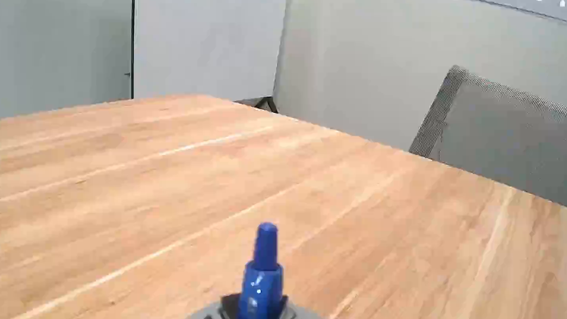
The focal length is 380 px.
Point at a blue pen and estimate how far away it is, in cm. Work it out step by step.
Pixel: (262, 277)
Endpoints: (239, 300), (281, 307)
Size in pixels = sqrt((281 - 239)^2 + (307 - 300)^2) = 43 px
Actual size ≈ 1.3 cm
Depth = focal length * actual size / size in pixels = 380 * 1.3 / 43 = 11.5 cm
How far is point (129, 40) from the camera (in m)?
2.077
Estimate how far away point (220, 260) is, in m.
0.380
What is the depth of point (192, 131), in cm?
71.8
